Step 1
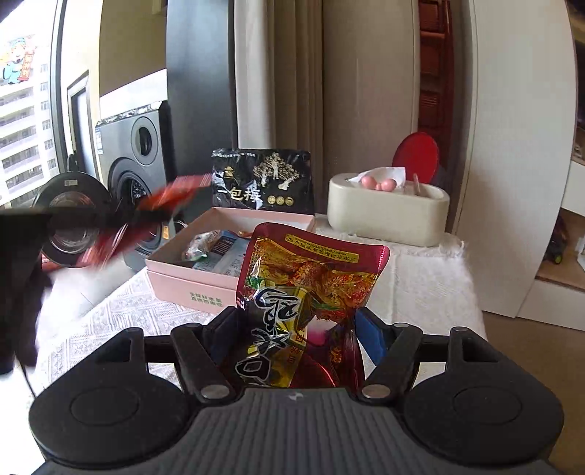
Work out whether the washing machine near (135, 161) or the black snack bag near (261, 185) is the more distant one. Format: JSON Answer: {"value": "washing machine"}
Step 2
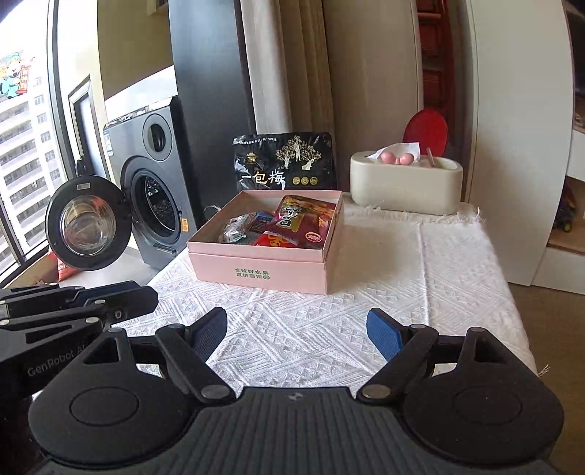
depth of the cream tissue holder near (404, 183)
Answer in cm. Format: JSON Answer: {"value_cm": 48.8}
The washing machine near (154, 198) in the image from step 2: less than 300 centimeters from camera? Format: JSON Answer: {"value": true}
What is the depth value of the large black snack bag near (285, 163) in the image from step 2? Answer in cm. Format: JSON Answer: {"value_cm": 57.7}
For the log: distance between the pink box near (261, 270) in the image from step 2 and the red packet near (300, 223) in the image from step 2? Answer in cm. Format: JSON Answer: {"value_cm": 9.3}
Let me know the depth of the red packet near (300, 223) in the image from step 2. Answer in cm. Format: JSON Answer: {"value_cm": 39.3}
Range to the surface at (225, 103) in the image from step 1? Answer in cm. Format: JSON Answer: {"value_cm": 60.5}
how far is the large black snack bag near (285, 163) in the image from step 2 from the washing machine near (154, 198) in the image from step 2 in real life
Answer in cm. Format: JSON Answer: {"value_cm": 96.3}
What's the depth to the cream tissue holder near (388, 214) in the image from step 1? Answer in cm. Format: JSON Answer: {"value_cm": 47.5}
